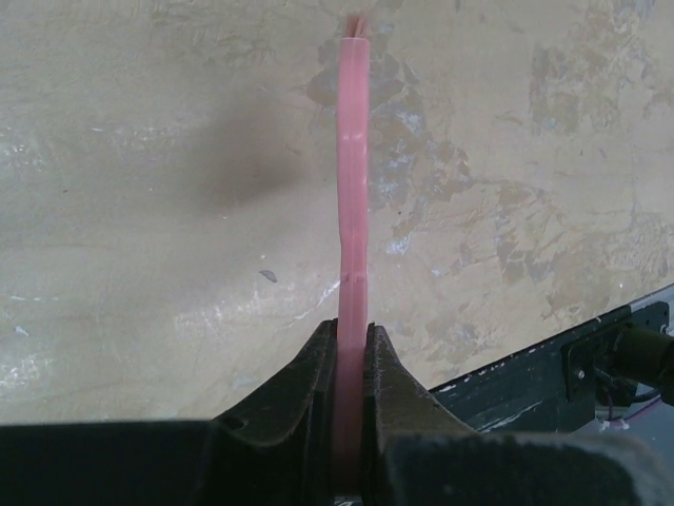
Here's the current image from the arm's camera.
By my estimate, the spot at column 169, row 391 is 31.5 cm from the camera.
For the spot at column 198, row 164 versus the spot at column 455, row 149, the deeper object is the spot at column 455, row 149.
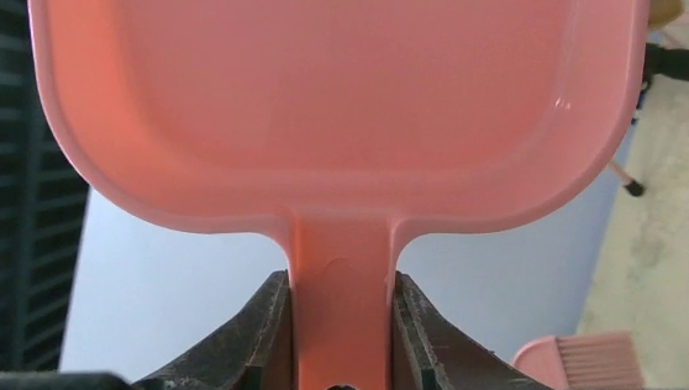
By my estimate, the spot at column 222, row 142 is 14.3 cm from the camera.
For the spot at column 5, row 228 versus the spot at column 114, row 191, the deeper object is the spot at column 5, row 228.
